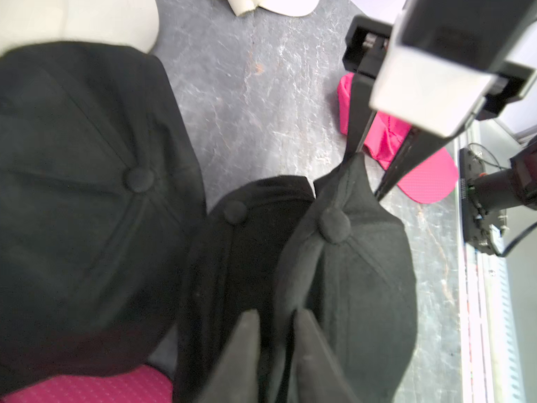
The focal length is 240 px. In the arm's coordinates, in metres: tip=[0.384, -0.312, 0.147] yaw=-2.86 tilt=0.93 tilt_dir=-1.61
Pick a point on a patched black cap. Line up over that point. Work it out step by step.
Patched black cap: pixel (70, 204)
Where the gripper would land: (271, 323)
Gap right in the picture ≈ -0.091 m
Gap up in the picture ≈ 0.049 m
Picture right, in the arm's axes = (cos(yaw), sin(yaw)) = (cos(-2.86), sin(-2.86)) = (-0.961, -0.278)
Picture up, in the arm's axes = (-sin(yaw), cos(yaw)) = (0.278, -0.961)
Move = gap right * picture right + gap up * picture up = -0.091 * (-0.961, -0.278) + 0.049 * (0.278, -0.961) = (0.101, -0.022) m
New position = tip + move = (0.384, -0.312) + (0.101, -0.022) = (0.485, -0.334) m
Length of the move = sqrt(0.101^2 + (-0.022)^2) = 0.103 m
Lined up to begin with (within 0.02 m)? 0.103 >= 0.02, so no
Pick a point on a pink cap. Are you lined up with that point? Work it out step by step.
Pink cap: pixel (429, 181)
Where the gripper would land: (271, 323)
Gap right in the picture ≈ 0.331 m
Gap up in the picture ≈ 0.170 m
Picture right, in the arm's axes = (cos(yaw), sin(yaw)) = (cos(-2.86), sin(-2.86)) = (-0.961, -0.278)
Picture up, in the arm's axes = (-sin(yaw), cos(yaw)) = (0.278, -0.961)
Move = gap right * picture right + gap up * picture up = 0.331 * (-0.961, -0.278) + 0.170 * (0.278, -0.961) = (-0.271, -0.255) m
New position = tip + move = (0.384, -0.312) + (-0.271, -0.255) = (0.113, -0.567) m
Length of the move = sqrt((-0.271)^2 + (-0.255)^2) = 0.372 m
Lined up (within 0.02 m)? 0.372 >= 0.02, so no
